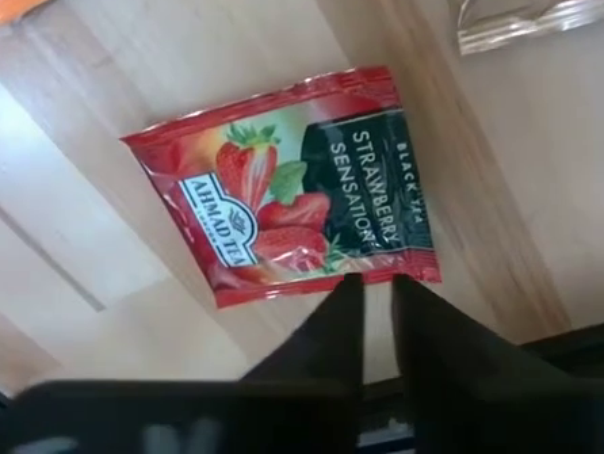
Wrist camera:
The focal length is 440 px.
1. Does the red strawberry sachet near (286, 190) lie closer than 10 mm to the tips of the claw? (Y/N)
N.
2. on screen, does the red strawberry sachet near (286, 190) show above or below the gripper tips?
Above.
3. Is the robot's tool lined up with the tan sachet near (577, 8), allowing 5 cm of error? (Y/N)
N.
